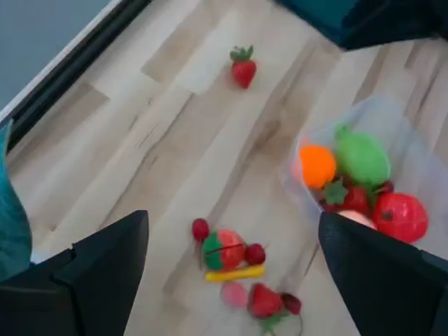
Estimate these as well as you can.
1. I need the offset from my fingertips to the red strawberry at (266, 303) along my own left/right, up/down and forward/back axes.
1.9 inches right; 7.0 inches down; 5.8 inches forward.
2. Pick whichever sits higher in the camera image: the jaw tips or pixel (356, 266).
The jaw tips.
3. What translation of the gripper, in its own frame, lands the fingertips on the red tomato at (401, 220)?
8.0 inches right; 4.3 inches down; 7.7 inches forward.
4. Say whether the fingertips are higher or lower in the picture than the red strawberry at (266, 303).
Higher.
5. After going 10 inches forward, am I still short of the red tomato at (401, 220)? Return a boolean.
False
